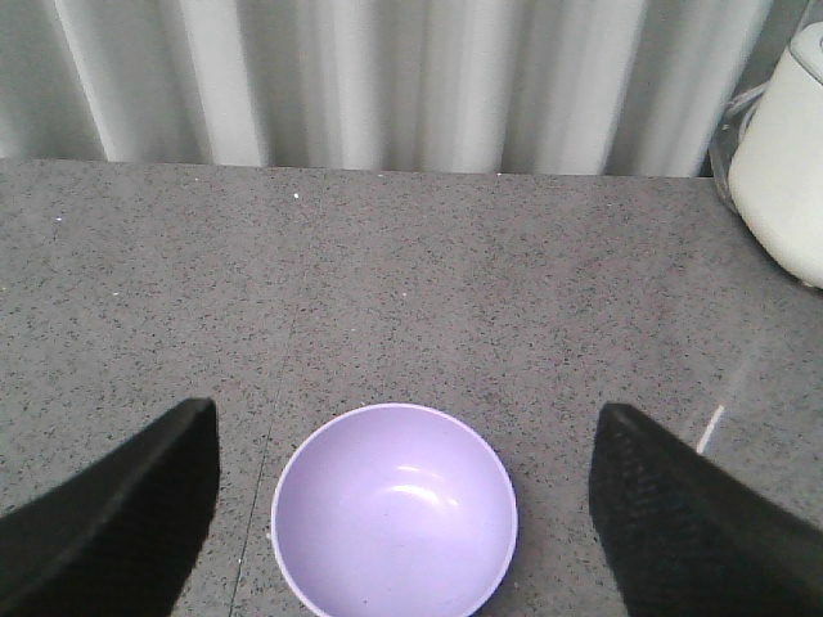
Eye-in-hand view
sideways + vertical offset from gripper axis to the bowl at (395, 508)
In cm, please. Move the gripper 0.7 cm left and 19.8 cm down.
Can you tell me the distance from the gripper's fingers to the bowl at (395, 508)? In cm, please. 29.7 cm from the fingertips.
